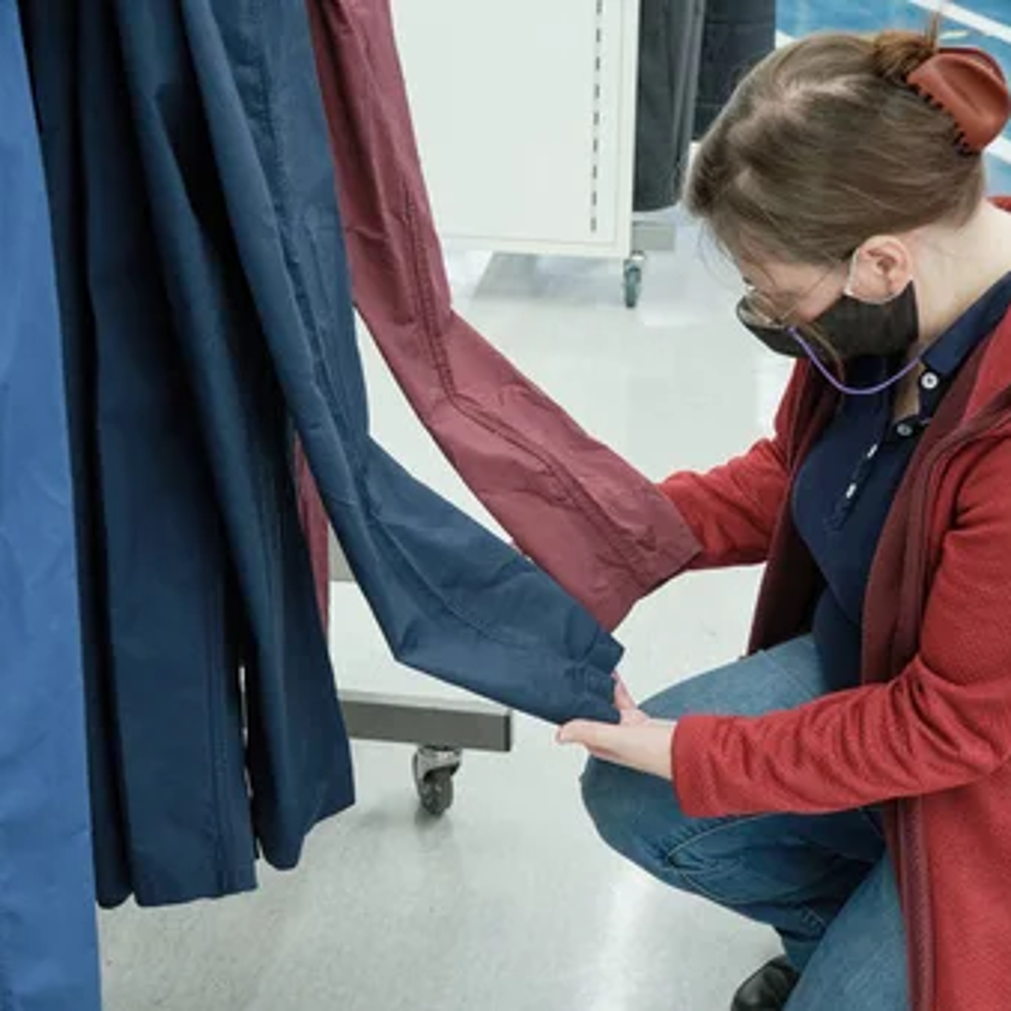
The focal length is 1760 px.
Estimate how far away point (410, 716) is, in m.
1.890
